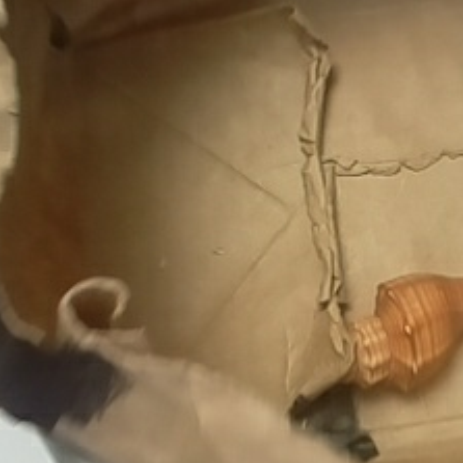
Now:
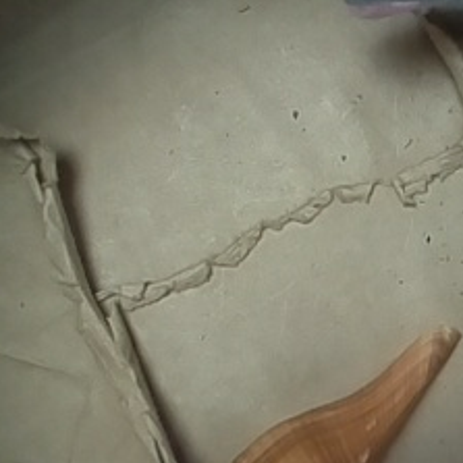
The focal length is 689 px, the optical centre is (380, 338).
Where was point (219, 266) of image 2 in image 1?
[406, 168]
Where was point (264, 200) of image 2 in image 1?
[449, 137]
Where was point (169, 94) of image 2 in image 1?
[408, 56]
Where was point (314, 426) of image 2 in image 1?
[440, 280]
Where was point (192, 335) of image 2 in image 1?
[372, 205]
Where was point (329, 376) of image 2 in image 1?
[455, 260]
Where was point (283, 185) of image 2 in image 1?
out of view
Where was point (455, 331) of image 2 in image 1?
out of view
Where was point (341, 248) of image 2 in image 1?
out of view
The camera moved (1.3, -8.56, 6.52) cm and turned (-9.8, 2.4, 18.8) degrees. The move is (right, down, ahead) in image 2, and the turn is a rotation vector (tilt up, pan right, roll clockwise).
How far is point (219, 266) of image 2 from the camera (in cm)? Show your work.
Same point in image 1: (406, 168)
Lens distortion: small
With the camera's turn undone = (406, 168) rotated by (9.8, -2.4, -18.8) degrees = (299, 44)
Shift in y = 44 - 266 = -222 px
Pixels from centre = 44 - 338 = -294 px
Depth = (focal length · move down - pixels from centre · move ahead) / shift = (689 · (-8.56) - (-294) · 6.52) / (-222) = (-5897.84 - (-1916.88)) / (-222) = -3980.96 / (-222) = 17.9 cm
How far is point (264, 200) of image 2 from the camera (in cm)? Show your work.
Same point in image 1: (449, 137)
Lens distortion: small
With the camera's turn undone = (449, 137) rotated by (9.8, -2.4, -18.8) degrees = (331, -4)
Shift in y = -4 - 200 = -204 px
Pixels from centre = -4 - 338 = -342 px
Depth = (focal length · move down - pixels from centre · move ahead) / shift = (689 · (-8.56) - (-342) · 6.52) / (-204) = (-5897.84 - (-2229.84)) / (-204) = -3668 / (-204) = 18.0 cm
